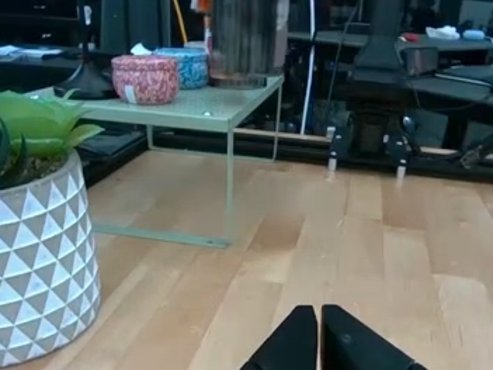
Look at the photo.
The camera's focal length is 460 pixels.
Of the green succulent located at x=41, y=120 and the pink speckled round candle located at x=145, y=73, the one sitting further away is the pink speckled round candle.
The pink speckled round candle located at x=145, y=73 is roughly 42 mm across.
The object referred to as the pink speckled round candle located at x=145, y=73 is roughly 61 mm long.
